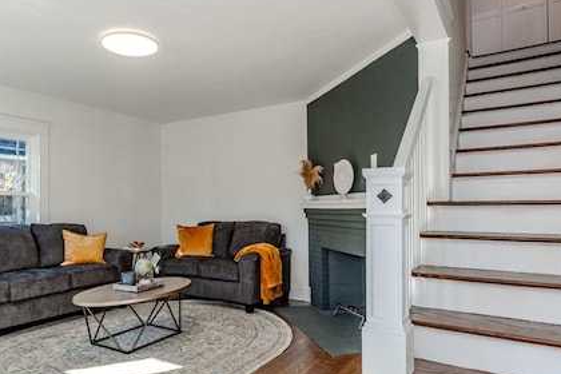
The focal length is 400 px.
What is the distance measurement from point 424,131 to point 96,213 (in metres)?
4.20

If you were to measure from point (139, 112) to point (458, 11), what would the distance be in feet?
13.0

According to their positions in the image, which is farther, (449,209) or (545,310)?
(449,209)

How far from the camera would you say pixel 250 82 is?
4.38 m

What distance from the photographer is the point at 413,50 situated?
3.23m

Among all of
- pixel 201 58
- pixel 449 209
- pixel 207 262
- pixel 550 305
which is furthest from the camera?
pixel 207 262

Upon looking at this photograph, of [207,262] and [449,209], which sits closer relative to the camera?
[449,209]

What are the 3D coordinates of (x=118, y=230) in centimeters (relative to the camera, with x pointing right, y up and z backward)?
(-230, -61, -539)

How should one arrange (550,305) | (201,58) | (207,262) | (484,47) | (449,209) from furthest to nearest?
1. (484,47)
2. (207,262)
3. (201,58)
4. (449,209)
5. (550,305)

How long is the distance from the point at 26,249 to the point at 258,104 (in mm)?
3249

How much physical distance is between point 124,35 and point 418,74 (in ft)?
7.08

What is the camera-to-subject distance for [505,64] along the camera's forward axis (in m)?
4.28

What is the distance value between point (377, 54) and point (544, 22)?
2.99m

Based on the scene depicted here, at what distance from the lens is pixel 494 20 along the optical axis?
5.63m

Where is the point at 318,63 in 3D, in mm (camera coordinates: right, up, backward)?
(334, 1158, -3909)

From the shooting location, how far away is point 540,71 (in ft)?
12.6

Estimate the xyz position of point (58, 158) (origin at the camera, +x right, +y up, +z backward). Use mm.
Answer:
(-2746, 355, -4665)

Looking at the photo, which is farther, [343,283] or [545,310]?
[343,283]

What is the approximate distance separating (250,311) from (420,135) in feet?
8.81

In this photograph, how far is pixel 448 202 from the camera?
2596 mm

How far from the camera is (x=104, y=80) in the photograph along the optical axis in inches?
162

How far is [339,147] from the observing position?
4.33m

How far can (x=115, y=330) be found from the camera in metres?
3.41
